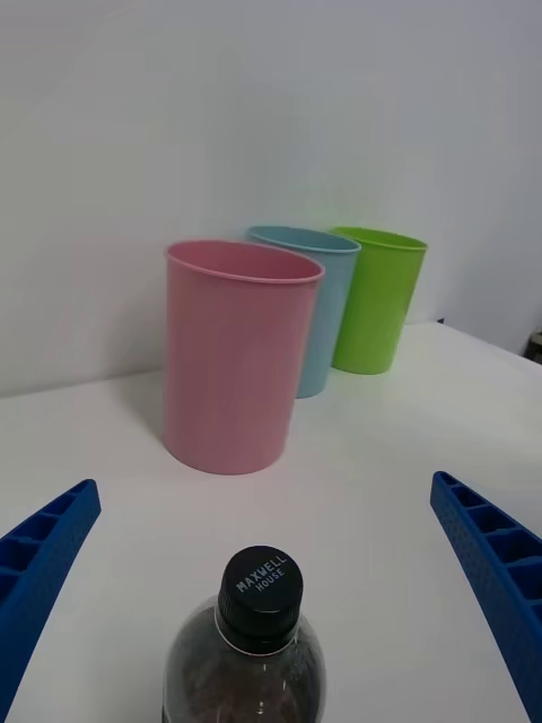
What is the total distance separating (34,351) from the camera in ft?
1.845

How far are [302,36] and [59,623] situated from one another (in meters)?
0.718

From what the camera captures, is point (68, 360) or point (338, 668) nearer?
point (338, 668)

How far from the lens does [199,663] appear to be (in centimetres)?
16.9

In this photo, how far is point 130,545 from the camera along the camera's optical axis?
0.384 metres

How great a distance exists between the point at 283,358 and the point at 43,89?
1.239ft

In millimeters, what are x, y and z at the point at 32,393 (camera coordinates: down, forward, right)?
(40, 584, -314)

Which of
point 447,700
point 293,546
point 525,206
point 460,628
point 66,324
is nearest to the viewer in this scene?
point 447,700

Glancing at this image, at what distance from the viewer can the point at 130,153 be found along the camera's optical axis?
0.534 meters

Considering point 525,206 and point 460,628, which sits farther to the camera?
point 525,206

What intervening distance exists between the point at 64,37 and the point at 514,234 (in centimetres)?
107.8

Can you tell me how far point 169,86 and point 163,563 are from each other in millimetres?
526

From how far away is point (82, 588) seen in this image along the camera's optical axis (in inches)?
13.49

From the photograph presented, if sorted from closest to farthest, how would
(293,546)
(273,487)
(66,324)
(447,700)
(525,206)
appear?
(447,700) → (293,546) → (273,487) → (66,324) → (525,206)

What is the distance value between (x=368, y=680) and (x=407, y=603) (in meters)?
0.077

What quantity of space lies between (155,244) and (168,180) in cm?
8.4

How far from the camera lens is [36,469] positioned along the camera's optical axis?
0.454 m

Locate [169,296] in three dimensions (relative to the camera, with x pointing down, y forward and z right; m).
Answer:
(-0.066, 0.433, -0.097)

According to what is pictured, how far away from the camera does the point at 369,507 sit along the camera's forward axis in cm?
46.3

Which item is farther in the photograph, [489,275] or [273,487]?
[489,275]

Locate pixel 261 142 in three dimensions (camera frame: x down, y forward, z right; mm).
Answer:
(-313, 625, -11)

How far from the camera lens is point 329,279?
58.5cm

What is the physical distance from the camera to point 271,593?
15.5cm
